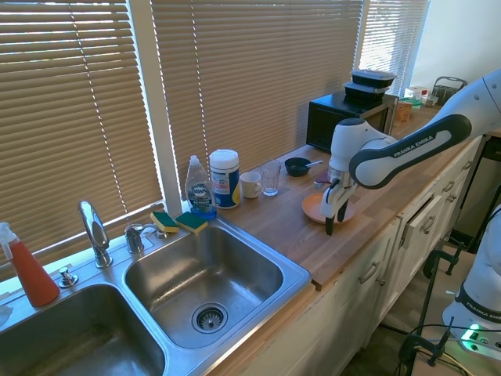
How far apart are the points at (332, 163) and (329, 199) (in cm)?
10.1
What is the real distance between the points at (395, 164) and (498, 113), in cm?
20.3
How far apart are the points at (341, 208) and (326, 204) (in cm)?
16.6
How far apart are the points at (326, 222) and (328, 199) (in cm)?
11.5
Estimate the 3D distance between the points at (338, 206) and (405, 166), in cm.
24.8
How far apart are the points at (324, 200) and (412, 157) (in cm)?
25.5
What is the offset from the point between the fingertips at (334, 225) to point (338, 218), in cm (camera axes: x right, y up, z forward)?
2.0, 2.2, 2.7
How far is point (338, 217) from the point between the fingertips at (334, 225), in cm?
4.1
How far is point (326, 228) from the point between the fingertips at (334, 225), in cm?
5.5
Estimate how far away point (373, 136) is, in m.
0.795
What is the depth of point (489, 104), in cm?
60.9
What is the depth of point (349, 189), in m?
0.943
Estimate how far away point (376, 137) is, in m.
0.792
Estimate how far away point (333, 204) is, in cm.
85.2
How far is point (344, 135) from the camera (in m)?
0.806
